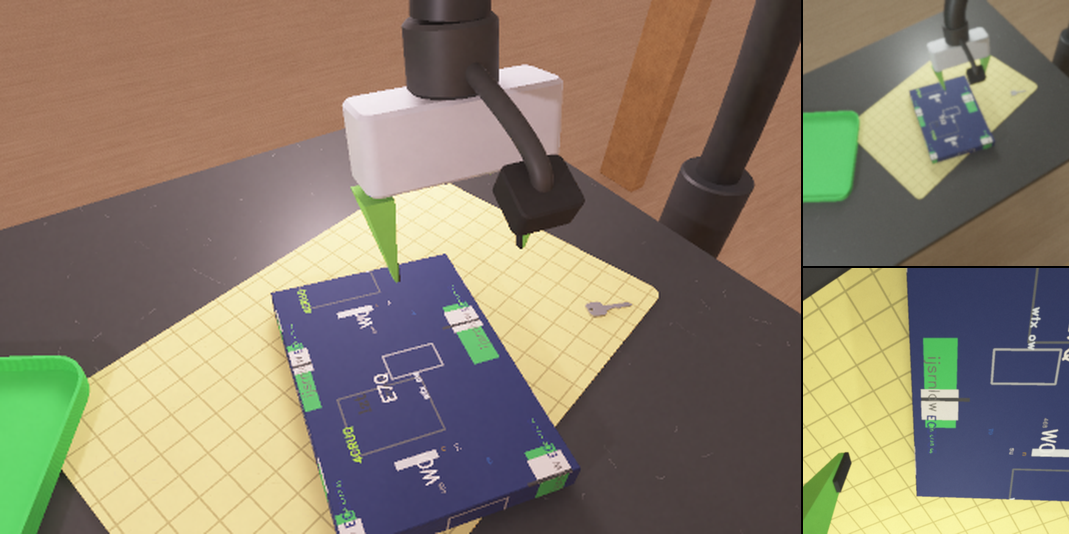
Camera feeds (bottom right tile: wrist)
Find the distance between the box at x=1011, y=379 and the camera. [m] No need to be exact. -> 0.19 meters
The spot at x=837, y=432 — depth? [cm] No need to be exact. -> 25 centimeters
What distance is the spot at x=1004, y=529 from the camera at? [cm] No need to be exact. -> 28 centimeters
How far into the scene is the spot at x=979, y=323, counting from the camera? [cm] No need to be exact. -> 18 centimeters
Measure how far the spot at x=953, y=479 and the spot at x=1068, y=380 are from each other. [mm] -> 125 millimeters
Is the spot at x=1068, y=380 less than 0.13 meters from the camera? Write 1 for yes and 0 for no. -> 0
